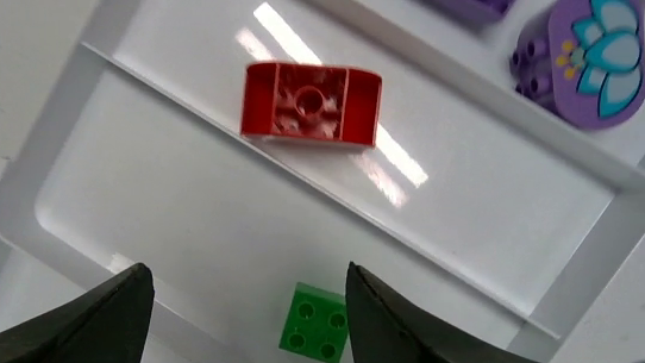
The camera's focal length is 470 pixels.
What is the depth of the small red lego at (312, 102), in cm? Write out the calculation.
Physical span ~ 6.0 cm
Opposite edges: (244, 97), (377, 108)
Span in the image = sqrt((377 - 244)**2 + (108 - 97)**2) = 133 px
Distance = focal length * physical span / span in the image = 470 * 6.0 / 133 = 21.2 cm
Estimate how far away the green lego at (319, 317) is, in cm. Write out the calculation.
Physical span ~ 3.3 cm
Opposite edges: (308, 356), (327, 292)
Span in the image = sqrt((327 - 308)**2 + (356 - 292)**2) = 67 px
Distance = focal length * physical span / span in the image = 470 * 3.3 / 67 = 23.1 cm
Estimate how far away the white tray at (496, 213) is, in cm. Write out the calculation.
Physical span ~ 26.5 cm
Opposite edges: (66, 66), (552, 354)
Span in the image = sqrt((552 - 66)**2 + (354 - 66)**2) = 565 px
Distance = focal length * physical span / span in the image = 470 * 26.5 / 565 = 22.0 cm
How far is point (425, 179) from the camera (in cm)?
23.9
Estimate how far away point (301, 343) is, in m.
0.231
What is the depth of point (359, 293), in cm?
12.7
